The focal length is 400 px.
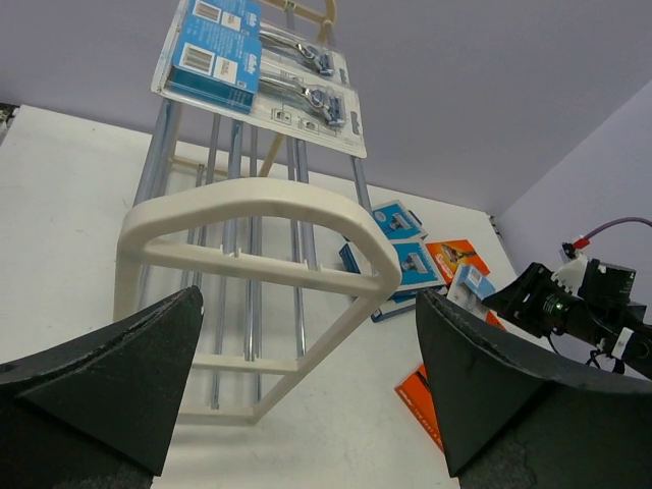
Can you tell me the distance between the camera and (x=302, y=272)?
26.8 centimetres

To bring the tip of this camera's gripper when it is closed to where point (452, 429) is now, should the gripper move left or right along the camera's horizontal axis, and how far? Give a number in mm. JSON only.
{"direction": "right", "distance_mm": 40}

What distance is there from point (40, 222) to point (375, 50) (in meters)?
0.61

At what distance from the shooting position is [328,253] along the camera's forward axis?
789mm

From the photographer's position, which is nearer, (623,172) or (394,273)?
(394,273)

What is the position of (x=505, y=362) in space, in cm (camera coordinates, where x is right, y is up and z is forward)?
(3.6, -2.3, 8.0)

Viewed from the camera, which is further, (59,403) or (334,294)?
(334,294)

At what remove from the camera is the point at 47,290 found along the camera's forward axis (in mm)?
535

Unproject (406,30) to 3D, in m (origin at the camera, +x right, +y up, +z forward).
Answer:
(0.143, 0.377, 0.684)

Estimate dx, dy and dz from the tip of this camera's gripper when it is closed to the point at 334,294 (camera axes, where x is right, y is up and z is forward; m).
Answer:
(0.025, -0.067, 0.586)

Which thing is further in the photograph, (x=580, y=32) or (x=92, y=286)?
(x=580, y=32)

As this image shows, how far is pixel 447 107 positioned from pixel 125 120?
2.098 ft

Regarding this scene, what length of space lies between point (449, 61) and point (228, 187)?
683 millimetres

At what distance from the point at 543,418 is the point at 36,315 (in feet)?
2.00

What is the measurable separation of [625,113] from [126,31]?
1021mm

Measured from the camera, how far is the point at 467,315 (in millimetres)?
112

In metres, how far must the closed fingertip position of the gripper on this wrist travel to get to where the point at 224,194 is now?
0.09

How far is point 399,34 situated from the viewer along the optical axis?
2.260ft

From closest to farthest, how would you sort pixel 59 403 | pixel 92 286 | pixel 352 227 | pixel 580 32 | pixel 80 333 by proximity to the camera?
pixel 59 403 → pixel 352 227 → pixel 80 333 → pixel 92 286 → pixel 580 32

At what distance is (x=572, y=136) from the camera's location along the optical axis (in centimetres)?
94.5

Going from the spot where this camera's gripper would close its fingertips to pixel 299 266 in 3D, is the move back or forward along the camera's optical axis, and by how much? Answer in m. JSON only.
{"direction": "forward", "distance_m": 0.120}

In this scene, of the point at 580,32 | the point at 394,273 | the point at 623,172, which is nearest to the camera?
the point at 394,273

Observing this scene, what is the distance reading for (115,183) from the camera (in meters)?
0.68

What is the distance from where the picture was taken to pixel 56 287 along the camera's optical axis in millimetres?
541

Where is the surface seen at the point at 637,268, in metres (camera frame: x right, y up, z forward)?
(0.662, -0.041, 0.836)

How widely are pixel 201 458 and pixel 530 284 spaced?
0.54 meters

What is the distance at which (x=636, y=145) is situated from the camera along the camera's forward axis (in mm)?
860
